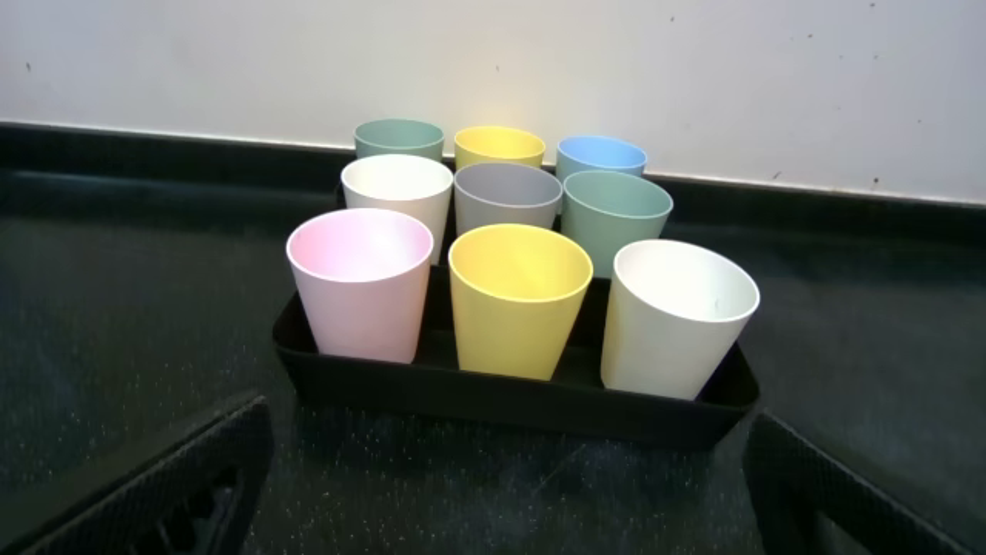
In terms of the image's left and right, which way does the pink cup at <361, 247> go to reach the yellow cup at <521, 267>?

right

Keeping the pink cup at <361, 247> where it is, which way must the black tray at <566, 403> be moved to reach it, right or left?

left

Is the pink cup at <361, 247> more than 6 in wide from edge to edge? Return a boolean.

false

is the black tray at <566, 403> down or up from the yellow cup at <521, 267> in the frame

down

